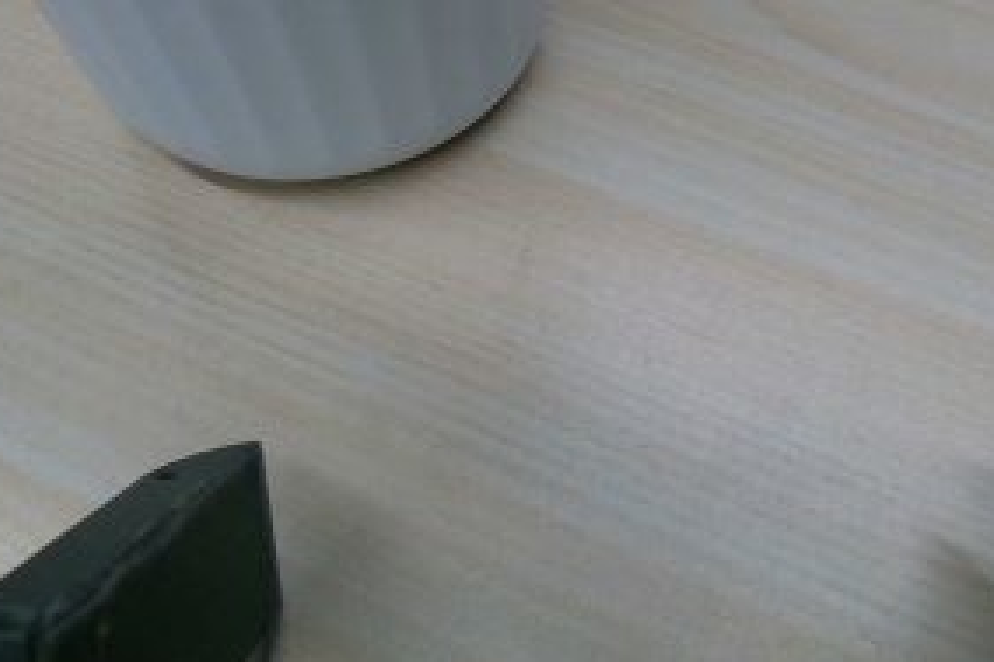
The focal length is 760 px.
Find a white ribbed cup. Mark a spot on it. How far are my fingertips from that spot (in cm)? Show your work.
Where the fingertips would meet: at (636, 464), depth ≈ 11.2 cm
White ribbed cup: at (281, 89), depth ≈ 10.7 cm
Forward = object depth - fingertip depth = 10.7 - 11.2 = -0.5 cm
Right of the fingertips ≈ -5.0 cm
Down from the fingertips ≈ -5.3 cm
Distance = √(forward² + right² + down²) = √((-0.5)² + (-5.0)² + (-5.3)²) = 7.3 cm
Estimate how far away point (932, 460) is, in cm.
10.9
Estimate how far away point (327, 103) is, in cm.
11.0
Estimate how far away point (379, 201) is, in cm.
13.0
